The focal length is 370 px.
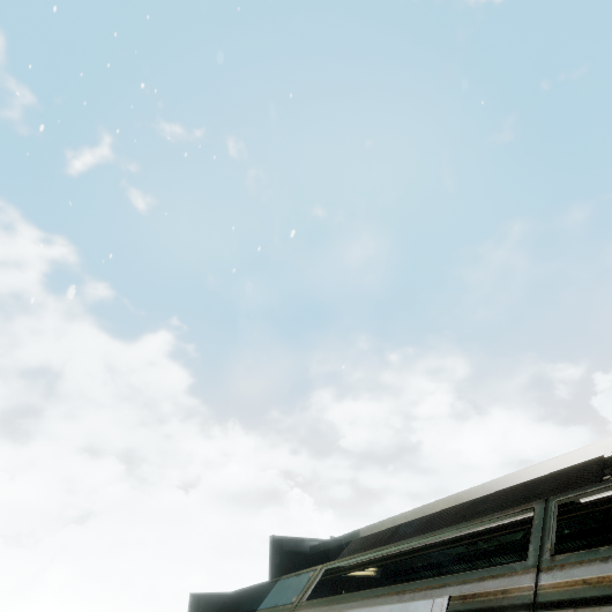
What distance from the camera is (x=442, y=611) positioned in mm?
2877

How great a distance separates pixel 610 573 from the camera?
7.29ft

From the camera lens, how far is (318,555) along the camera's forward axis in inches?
310

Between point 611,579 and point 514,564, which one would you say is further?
point 514,564

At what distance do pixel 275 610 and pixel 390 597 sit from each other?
8.61ft

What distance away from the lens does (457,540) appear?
4381 mm

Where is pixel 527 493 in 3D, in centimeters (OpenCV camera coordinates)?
(284, 246, 466)

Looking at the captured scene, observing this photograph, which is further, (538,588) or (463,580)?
(463,580)

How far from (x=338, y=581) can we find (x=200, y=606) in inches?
128

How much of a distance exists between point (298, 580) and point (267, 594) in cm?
90

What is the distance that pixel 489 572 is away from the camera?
291 centimetres

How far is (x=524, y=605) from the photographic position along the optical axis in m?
2.43

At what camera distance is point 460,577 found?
3086 mm

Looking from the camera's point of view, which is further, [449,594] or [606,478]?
[606,478]

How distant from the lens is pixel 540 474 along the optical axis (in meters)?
5.07

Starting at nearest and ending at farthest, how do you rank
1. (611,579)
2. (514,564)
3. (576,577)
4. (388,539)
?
1. (611,579)
2. (576,577)
3. (514,564)
4. (388,539)

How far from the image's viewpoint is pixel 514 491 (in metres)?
4.94

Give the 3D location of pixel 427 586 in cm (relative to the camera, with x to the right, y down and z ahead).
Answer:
(112, 263, 329)

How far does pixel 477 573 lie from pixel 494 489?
297 centimetres

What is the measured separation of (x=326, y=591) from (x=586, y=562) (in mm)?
8029

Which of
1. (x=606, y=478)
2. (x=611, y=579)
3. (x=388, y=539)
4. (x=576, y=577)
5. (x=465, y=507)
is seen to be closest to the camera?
(x=611, y=579)

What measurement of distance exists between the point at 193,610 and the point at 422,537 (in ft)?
18.6

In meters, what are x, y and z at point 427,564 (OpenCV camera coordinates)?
(2.82, 6.09, 8.29)
